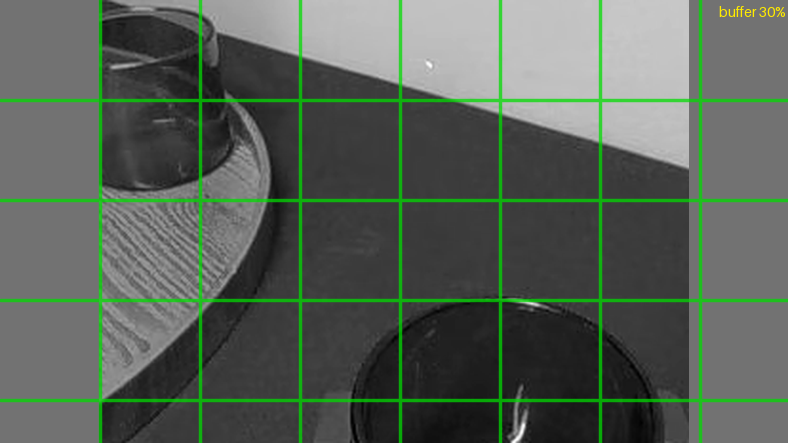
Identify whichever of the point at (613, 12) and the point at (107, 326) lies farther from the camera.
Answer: point at (613, 12)
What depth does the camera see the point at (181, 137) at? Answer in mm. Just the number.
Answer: 329
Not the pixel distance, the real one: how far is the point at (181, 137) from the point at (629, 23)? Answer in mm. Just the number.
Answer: 211
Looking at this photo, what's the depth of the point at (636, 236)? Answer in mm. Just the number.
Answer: 307
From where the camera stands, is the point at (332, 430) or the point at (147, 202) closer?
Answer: point at (332, 430)
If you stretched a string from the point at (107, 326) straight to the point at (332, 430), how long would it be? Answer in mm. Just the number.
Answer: 130
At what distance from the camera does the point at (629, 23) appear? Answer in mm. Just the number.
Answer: 346
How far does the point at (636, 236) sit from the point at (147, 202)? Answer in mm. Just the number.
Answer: 207
